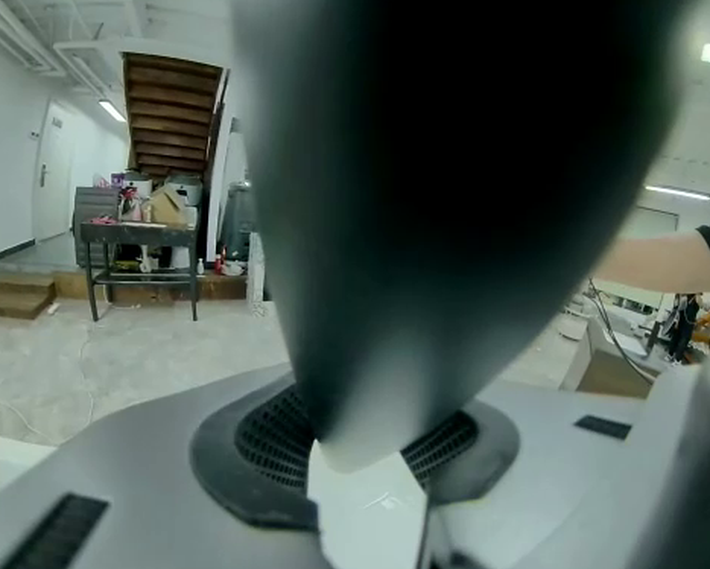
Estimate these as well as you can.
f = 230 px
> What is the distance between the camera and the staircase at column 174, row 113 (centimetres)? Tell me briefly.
Around 205 cm.
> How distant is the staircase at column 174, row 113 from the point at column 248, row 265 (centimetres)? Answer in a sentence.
It's about 245 cm.
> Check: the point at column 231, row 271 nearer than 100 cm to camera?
no
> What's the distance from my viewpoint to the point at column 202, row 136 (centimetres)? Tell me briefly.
Roughly 261 cm from the viewpoint.
